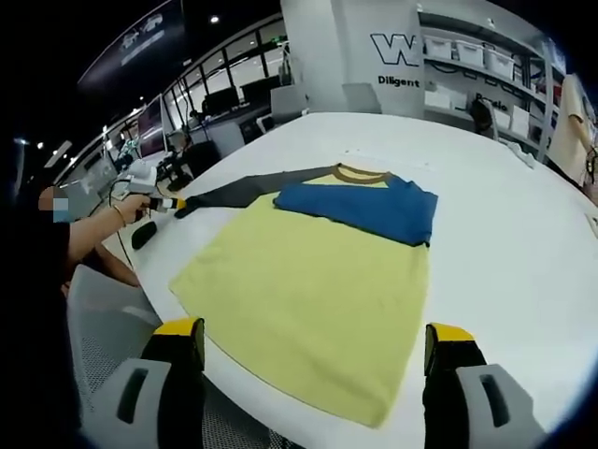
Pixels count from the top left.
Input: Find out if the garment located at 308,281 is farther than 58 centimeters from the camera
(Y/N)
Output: N
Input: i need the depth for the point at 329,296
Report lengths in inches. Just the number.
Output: 9.2
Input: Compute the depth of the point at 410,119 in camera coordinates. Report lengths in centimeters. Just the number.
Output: 77.3
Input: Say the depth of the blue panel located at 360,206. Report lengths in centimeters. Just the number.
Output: 33.7
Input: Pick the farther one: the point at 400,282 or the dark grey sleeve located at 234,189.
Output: dark grey sleeve located at 234,189
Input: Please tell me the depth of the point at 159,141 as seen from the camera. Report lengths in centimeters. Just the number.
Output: 50.7
